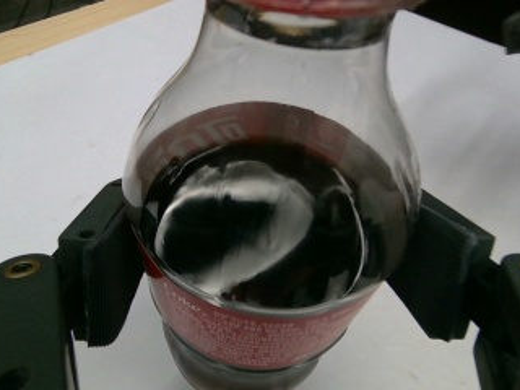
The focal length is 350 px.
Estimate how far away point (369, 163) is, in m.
0.067
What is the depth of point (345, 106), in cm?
6.3
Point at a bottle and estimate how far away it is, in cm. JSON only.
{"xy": [272, 177], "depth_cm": 6.6}
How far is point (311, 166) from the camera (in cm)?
6.5
